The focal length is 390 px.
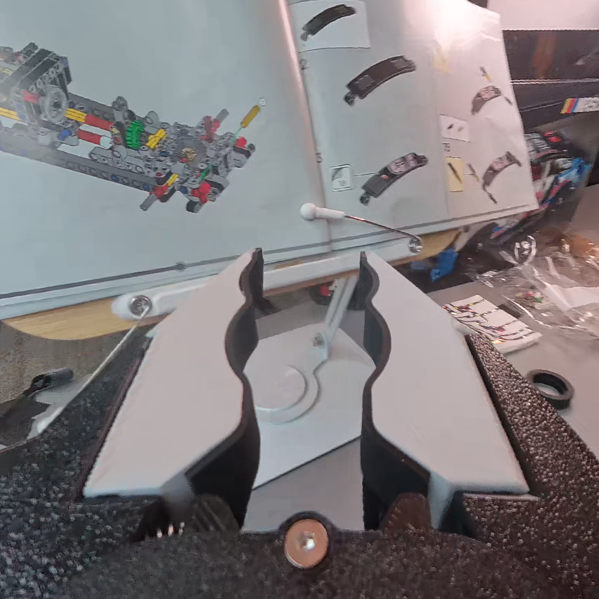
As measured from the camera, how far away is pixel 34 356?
1.530 meters

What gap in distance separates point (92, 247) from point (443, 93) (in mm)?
268

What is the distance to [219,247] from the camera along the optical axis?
239mm

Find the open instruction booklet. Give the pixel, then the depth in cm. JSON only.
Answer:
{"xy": [119, 74], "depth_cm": 20.9}

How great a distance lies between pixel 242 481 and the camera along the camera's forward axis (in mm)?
77

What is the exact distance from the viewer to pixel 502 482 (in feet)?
0.203

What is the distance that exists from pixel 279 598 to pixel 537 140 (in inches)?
22.55

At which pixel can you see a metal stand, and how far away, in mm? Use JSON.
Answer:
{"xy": [298, 398], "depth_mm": 363}

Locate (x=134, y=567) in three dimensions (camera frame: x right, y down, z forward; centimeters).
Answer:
(-2.1, 3.4, 5.1)

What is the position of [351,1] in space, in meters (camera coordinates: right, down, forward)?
(0.035, -0.193, 0.245)

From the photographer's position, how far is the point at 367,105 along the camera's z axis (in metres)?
0.255

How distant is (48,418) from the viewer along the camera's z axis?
0.371 meters

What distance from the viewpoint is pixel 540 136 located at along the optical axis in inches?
18.42

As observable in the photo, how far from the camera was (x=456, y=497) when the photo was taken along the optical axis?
0.202 feet
